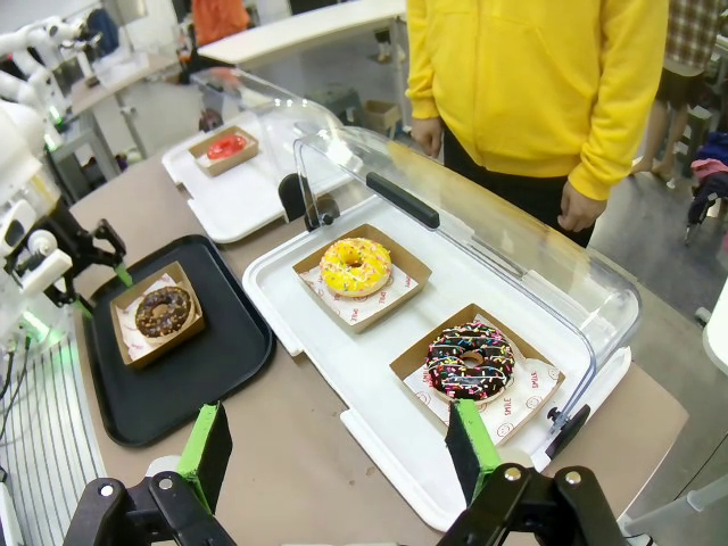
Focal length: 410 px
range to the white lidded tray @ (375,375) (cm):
45.6
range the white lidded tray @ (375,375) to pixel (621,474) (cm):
29.4
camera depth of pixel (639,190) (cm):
164.5
